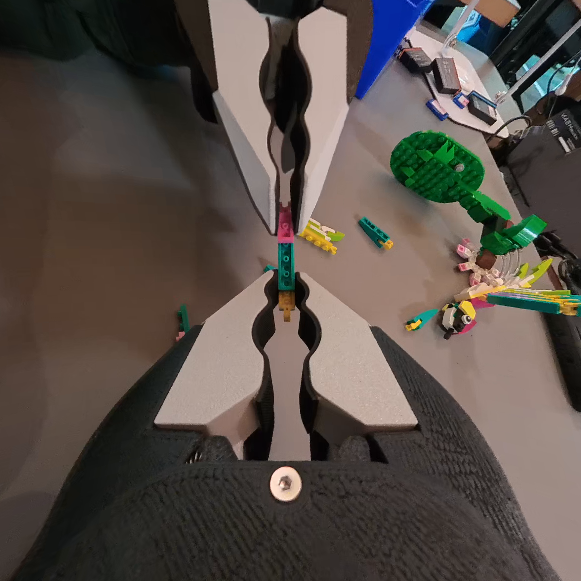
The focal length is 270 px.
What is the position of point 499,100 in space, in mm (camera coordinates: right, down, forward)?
(355, -320, 467)

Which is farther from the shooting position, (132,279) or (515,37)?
(515,37)

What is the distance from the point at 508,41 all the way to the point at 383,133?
54.3 cm

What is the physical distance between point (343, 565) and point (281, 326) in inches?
5.95

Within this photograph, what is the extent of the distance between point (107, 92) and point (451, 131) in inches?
17.38

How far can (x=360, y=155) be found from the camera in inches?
11.94

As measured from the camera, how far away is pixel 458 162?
264mm

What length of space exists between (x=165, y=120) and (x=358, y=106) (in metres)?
0.238

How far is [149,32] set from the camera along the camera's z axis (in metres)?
0.201

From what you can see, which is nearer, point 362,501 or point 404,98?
point 362,501

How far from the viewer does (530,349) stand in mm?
280

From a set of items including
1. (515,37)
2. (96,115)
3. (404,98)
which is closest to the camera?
(96,115)

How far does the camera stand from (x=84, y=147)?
18.6 centimetres

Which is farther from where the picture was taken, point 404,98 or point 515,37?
point 515,37

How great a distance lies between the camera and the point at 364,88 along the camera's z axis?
1.087 ft

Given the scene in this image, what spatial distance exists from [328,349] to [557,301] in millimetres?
214

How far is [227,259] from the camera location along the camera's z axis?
193 mm

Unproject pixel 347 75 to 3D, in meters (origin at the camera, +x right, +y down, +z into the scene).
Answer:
(0.027, -0.101, 0.130)

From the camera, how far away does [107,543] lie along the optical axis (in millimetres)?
41

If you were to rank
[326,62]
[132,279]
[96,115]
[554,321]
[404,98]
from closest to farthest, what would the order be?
[326,62], [132,279], [96,115], [554,321], [404,98]

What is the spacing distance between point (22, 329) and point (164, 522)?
149 millimetres

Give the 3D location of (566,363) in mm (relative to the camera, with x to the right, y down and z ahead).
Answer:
(292, 79, 282)

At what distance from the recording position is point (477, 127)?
1.441 feet
